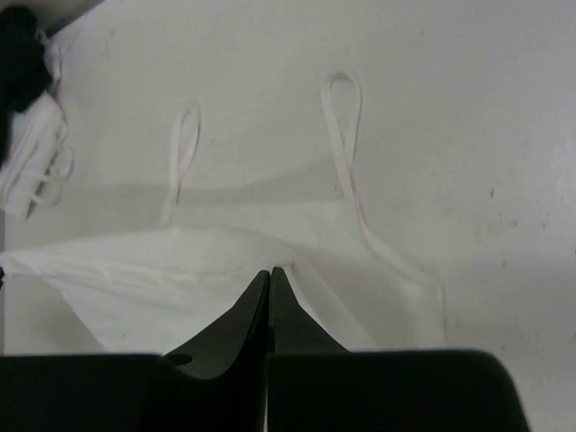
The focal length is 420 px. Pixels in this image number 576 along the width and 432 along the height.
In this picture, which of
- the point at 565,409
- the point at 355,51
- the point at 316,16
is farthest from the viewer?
the point at 316,16

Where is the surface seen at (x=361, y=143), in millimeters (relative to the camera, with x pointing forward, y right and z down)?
(287, 50, -49)

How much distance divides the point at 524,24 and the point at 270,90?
179 millimetres

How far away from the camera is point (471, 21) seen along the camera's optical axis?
248 millimetres

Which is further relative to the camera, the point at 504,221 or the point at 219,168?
the point at 219,168

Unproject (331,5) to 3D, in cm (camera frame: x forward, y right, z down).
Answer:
(30.5, 3.1, -15.3)

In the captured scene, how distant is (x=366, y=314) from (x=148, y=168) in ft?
0.89

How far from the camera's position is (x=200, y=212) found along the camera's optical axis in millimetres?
379

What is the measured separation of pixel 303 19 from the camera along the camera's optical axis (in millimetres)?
319

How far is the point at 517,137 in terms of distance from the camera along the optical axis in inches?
9.09

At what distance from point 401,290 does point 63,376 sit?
253mm

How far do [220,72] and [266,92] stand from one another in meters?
0.06

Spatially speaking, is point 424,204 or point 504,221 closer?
point 504,221

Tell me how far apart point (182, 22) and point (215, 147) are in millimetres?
135

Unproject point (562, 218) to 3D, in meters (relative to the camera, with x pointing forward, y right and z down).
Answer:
(0.217, 0.144, 0.001)

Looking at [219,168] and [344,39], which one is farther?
[219,168]

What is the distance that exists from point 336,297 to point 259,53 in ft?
0.67

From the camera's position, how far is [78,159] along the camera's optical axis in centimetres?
51.3

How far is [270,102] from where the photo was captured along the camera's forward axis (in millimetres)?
335

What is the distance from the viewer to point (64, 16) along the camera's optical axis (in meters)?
0.55

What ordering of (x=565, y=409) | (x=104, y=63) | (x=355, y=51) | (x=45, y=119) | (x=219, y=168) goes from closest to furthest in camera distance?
1. (x=565, y=409)
2. (x=355, y=51)
3. (x=219, y=168)
4. (x=104, y=63)
5. (x=45, y=119)

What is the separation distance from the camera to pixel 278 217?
12.84 inches

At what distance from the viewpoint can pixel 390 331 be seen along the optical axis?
269mm
